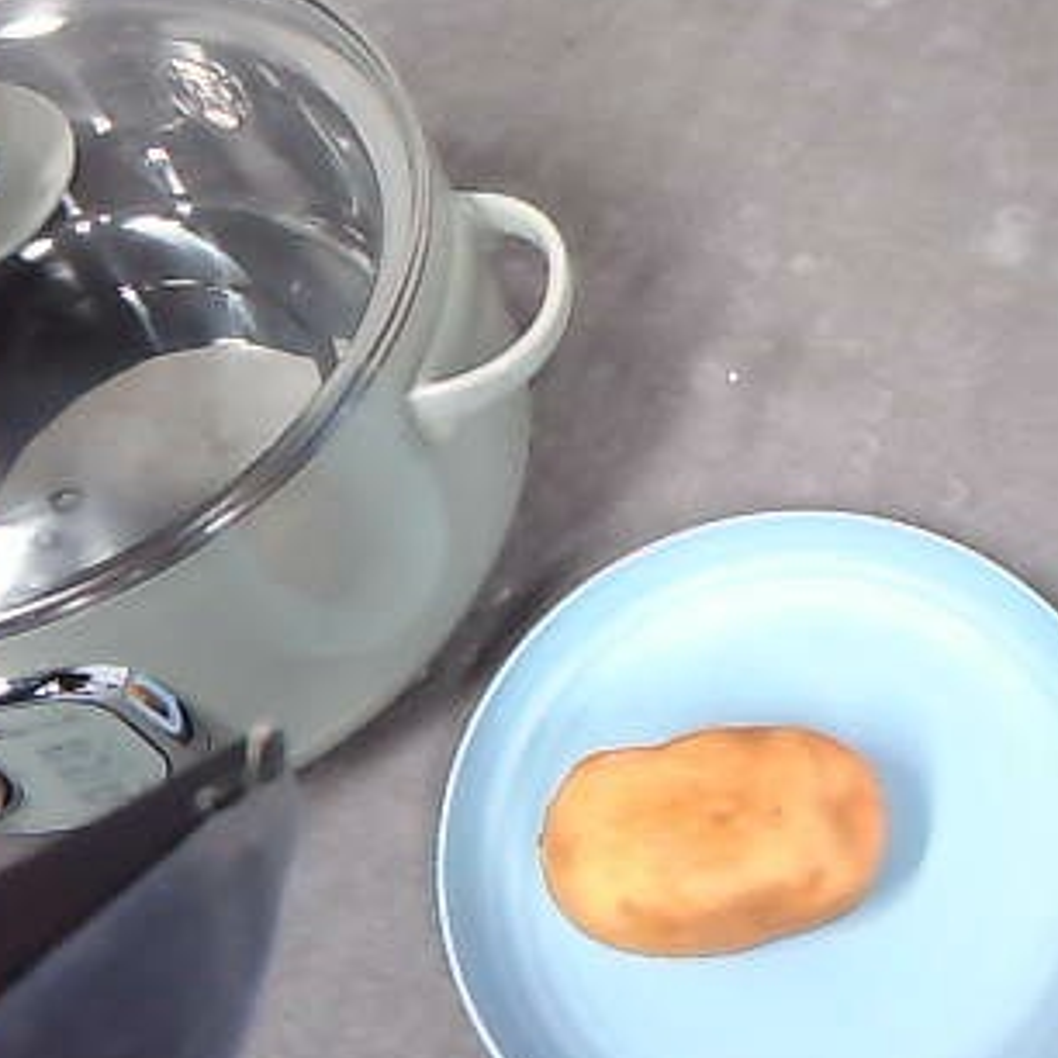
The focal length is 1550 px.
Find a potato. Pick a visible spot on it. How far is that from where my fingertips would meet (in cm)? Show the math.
Where the fingertips would meet: pixel (752, 769), depth ~ 13.4 cm
Potato: pixel (717, 838), depth ~ 39.9 cm
Forward = object depth - fingertip depth = 39.9 - 13.4 = 26.5 cm
Right of the fingertips ~ -0.9 cm
Down from the fingertips ~ 6.9 cm
Total distance = sqrt(forward**2 + right**2 + down**2) = sqrt(26.5**2 + (-0.9)**2 + 6.9**2) = 27.4 cm
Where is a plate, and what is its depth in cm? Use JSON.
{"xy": [1004, 720], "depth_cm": 46.2}
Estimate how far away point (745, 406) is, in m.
0.539
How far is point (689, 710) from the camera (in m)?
0.474
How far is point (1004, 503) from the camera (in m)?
0.509
